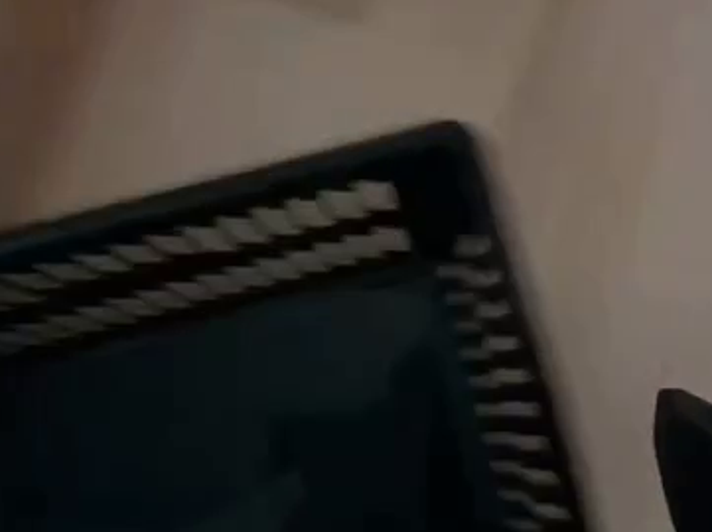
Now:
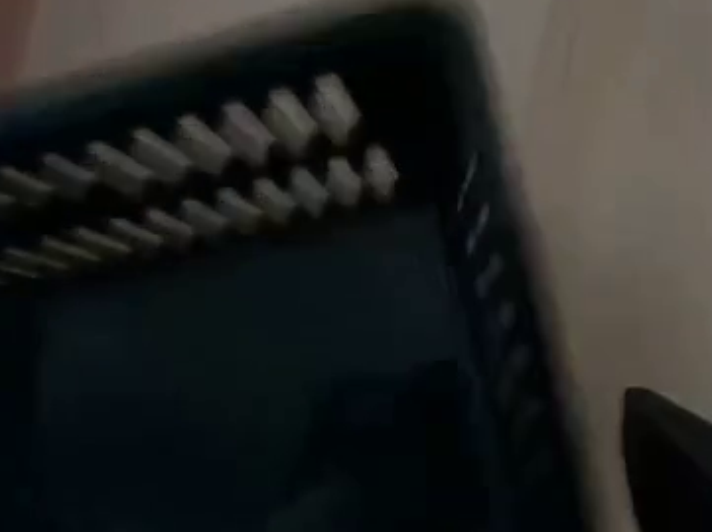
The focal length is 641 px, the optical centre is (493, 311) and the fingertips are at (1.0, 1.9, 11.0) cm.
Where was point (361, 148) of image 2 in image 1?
[374, 226]
